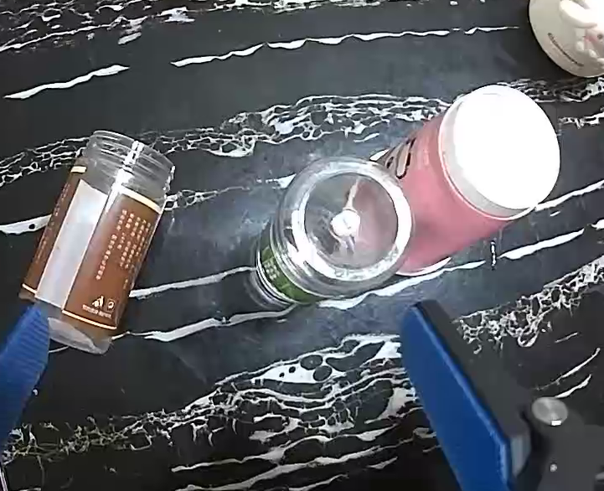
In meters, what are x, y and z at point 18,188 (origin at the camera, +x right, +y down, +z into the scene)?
(-0.190, -0.033, 0.308)

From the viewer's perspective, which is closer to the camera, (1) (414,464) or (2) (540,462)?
(2) (540,462)

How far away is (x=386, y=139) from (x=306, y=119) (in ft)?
0.20

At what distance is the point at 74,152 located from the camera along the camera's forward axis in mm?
319

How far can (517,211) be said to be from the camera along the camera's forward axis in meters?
0.22

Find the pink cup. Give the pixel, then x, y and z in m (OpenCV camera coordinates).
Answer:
(475, 183), at (0.076, -0.025, 0.214)

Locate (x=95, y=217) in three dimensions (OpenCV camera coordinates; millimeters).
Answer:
(-109, -13, 257)

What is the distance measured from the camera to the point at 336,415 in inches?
12.77

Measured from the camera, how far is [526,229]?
1.206ft

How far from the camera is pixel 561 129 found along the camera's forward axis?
389 millimetres

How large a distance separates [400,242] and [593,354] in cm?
26.4

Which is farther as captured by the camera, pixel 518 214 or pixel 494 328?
pixel 494 328

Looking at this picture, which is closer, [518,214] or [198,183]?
[518,214]

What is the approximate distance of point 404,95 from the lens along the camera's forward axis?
1.203 feet

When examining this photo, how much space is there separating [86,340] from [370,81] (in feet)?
0.86

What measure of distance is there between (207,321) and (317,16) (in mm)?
237

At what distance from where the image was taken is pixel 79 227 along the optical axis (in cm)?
25.5

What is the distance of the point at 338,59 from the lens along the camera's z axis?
0.36m

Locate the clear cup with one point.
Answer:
(332, 233)
